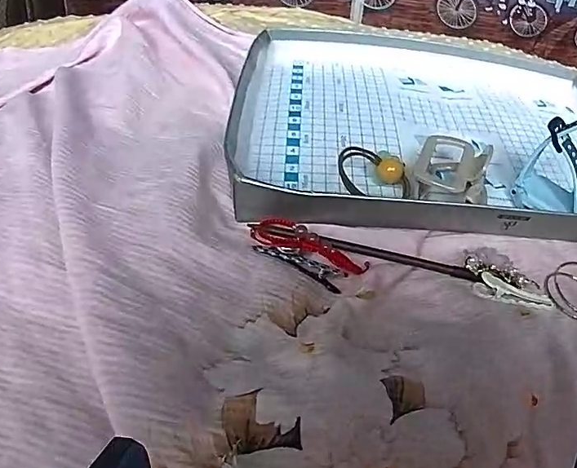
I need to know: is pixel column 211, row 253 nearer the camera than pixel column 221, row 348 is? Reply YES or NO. NO.
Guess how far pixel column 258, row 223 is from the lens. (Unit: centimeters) 31.1
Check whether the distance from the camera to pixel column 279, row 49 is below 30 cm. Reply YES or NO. NO.
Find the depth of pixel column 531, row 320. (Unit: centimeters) 25.2
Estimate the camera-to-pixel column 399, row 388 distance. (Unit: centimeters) 20.1
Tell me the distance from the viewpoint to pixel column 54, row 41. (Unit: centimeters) 54.8
